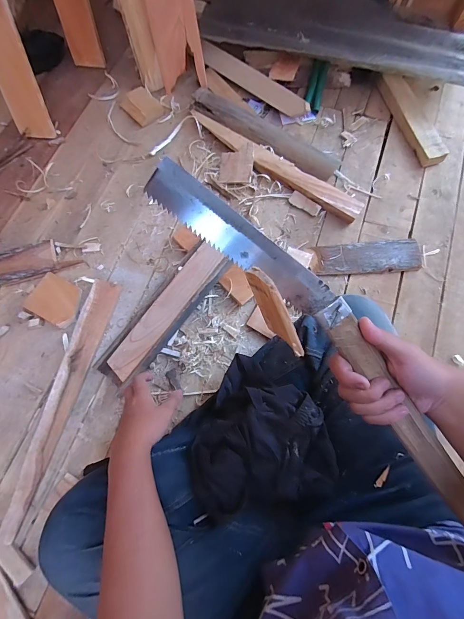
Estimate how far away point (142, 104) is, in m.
0.841
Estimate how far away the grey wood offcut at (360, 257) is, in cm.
68.9
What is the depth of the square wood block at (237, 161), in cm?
77.2
